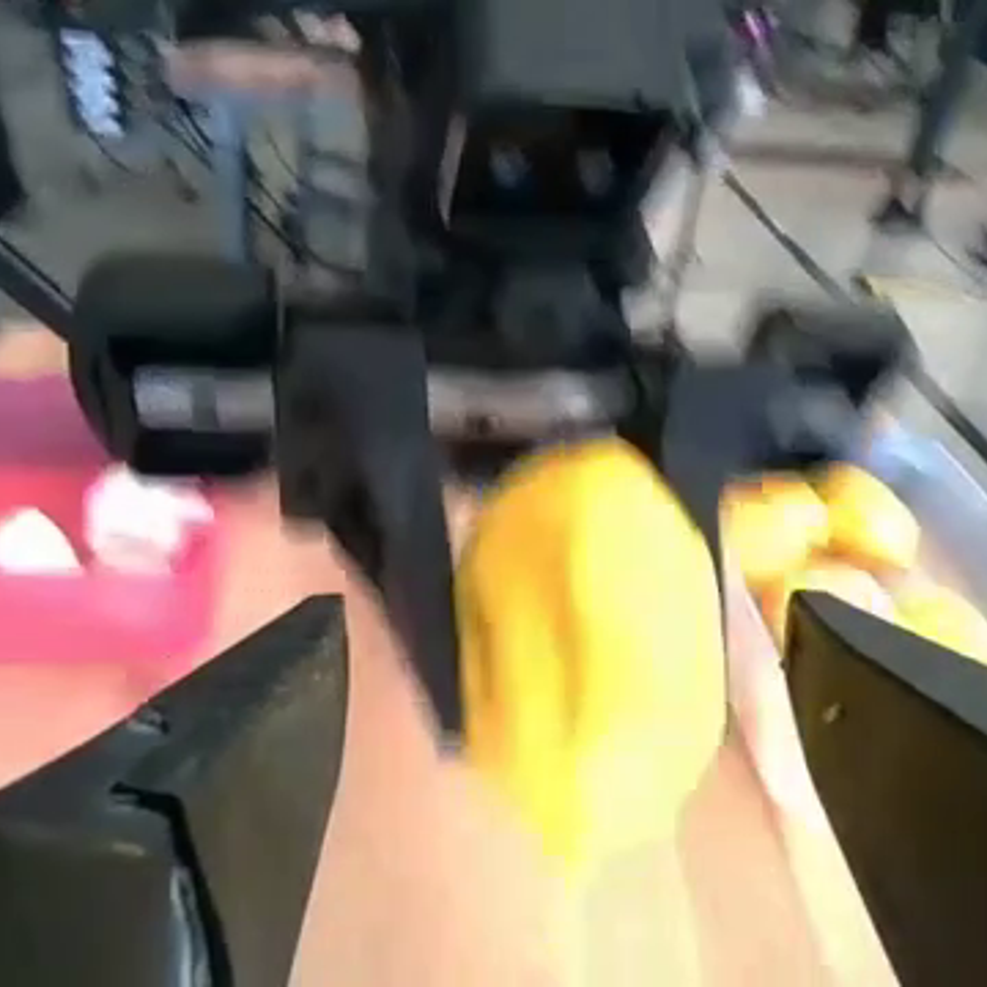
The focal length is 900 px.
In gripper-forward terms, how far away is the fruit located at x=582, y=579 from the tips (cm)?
2.3

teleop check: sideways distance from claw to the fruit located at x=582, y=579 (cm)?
right by 0.5

